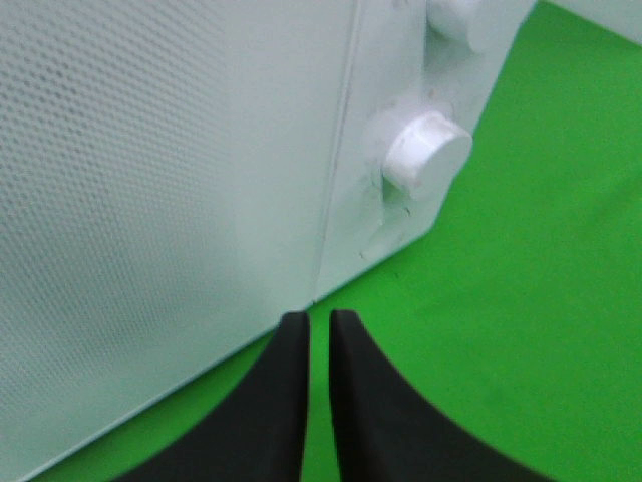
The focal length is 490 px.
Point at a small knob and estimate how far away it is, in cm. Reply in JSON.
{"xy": [428, 153], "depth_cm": 20.7}
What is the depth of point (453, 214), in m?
0.365
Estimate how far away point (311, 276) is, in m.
0.260
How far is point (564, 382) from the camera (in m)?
0.281
